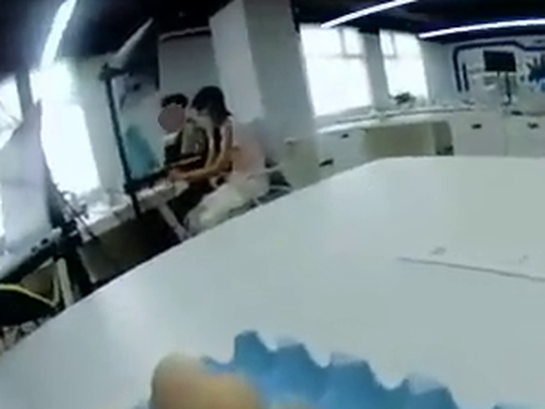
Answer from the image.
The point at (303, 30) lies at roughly 5.6 metres from the camera.
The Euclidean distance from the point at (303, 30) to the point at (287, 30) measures 1.4 metres.
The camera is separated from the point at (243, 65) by 4.2 metres.
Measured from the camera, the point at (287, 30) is 4.4 metres away.
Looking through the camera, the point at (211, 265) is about 0.5 metres away.
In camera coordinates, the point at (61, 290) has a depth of 1.8 metres.
